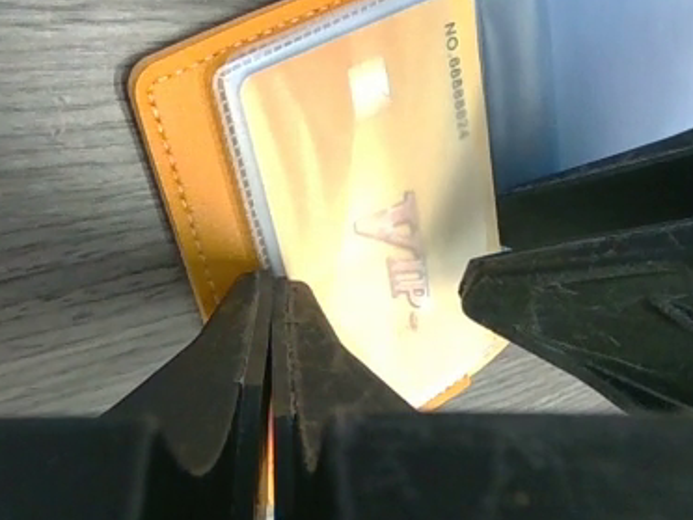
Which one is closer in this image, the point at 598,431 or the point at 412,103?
the point at 598,431

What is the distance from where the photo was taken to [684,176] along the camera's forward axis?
168mm

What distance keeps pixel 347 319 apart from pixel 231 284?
29 mm

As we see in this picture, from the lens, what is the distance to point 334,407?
0.283 feet

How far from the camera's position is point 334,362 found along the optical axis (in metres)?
0.099

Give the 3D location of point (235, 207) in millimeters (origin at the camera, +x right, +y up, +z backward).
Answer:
(-20, 9, -142)

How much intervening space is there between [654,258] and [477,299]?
35mm

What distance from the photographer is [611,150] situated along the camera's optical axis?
0.196 metres

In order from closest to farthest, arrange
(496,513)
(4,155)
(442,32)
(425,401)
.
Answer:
1. (496,513)
2. (4,155)
3. (442,32)
4. (425,401)

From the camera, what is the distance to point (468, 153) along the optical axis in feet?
0.564

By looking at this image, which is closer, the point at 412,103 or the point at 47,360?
the point at 47,360

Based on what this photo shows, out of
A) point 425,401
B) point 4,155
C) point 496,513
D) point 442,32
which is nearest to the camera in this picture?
point 496,513

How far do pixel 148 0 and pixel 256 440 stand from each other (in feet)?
0.256

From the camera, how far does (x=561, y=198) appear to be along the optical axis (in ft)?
0.584

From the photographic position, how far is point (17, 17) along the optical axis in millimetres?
110

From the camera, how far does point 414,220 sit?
0.168 m

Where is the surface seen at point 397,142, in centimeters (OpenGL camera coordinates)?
(1.0, 2.3, -15.8)

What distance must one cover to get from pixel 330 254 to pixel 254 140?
30 mm

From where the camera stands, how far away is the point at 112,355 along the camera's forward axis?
0.140m

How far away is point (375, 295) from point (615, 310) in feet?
0.150

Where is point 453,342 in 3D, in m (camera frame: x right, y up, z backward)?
(0.024, -0.018, -0.188)

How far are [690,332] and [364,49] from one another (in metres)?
0.077

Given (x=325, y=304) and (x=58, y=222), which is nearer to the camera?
(x=58, y=222)
